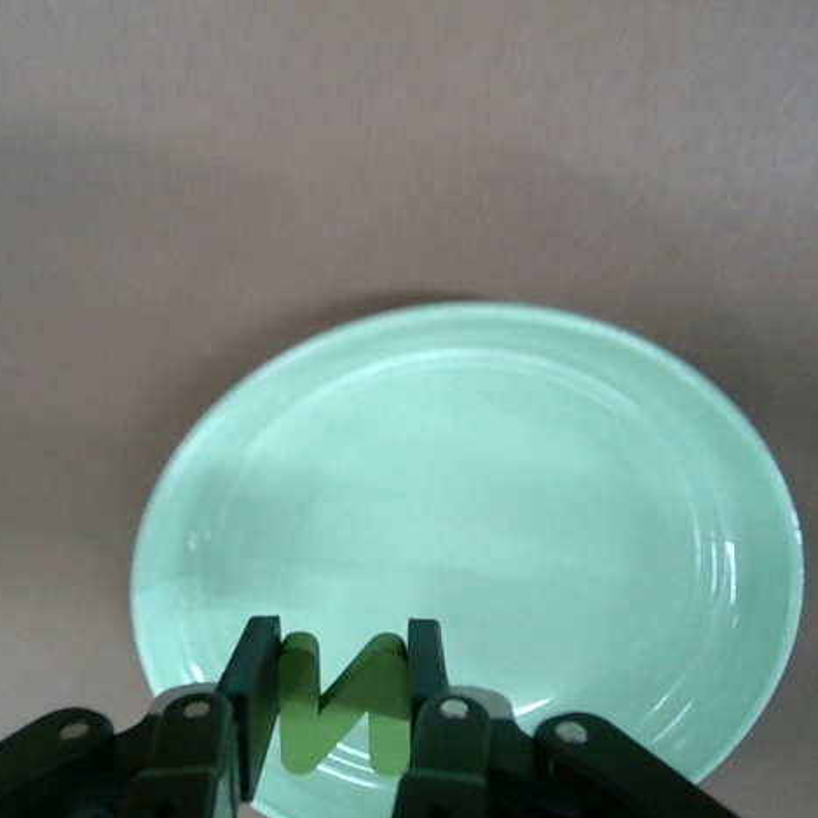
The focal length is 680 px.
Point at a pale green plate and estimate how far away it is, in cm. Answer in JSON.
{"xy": [515, 475], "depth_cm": 20.6}
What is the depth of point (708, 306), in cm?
19.2
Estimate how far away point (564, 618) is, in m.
0.224
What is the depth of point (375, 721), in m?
0.147
